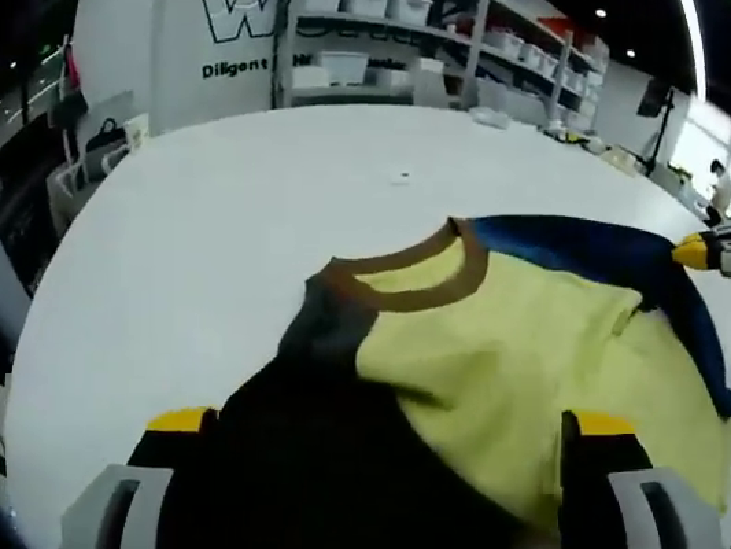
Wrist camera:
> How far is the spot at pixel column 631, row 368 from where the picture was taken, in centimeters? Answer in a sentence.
Along the camera's viewing axis, the spot at pixel column 631, row 368 is 14.1 centimeters out.
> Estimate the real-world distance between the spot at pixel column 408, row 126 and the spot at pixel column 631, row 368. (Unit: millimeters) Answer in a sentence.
Between the spot at pixel column 408, row 126 and the spot at pixel column 631, row 368, the distance is 637 millimeters.
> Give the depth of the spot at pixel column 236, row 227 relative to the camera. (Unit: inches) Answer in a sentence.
From the lens, the spot at pixel column 236, row 227 is about 10.0 inches away.
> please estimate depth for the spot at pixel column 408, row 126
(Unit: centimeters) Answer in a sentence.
The spot at pixel column 408, row 126 sits 61.3 centimeters from the camera.
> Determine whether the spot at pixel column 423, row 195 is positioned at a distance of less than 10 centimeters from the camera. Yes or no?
No
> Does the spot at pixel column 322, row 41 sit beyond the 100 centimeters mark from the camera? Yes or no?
Yes
